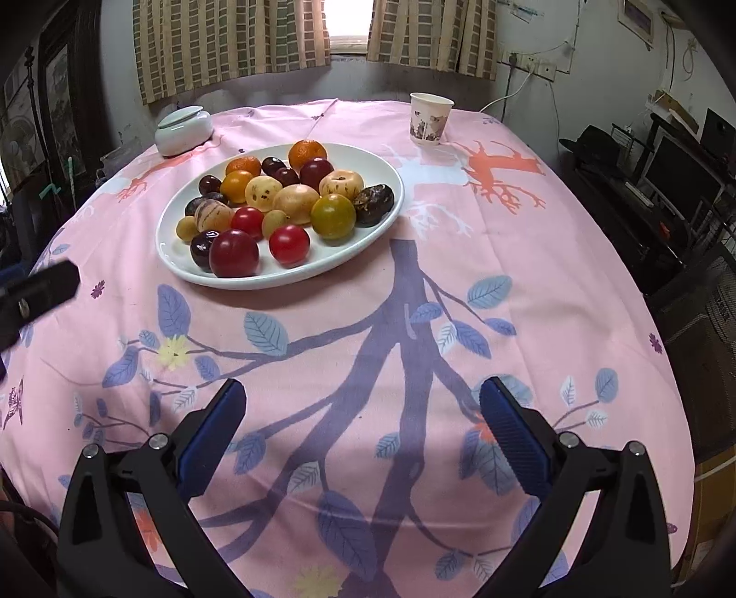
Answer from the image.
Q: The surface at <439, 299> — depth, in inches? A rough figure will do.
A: Approximately 8 in
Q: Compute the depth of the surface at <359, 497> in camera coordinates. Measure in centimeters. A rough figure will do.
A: Approximately 13 cm
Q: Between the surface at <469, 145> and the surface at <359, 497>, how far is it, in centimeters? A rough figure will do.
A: Approximately 50 cm
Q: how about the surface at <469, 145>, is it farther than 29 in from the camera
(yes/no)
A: No
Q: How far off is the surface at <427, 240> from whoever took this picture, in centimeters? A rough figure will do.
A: Approximately 25 cm
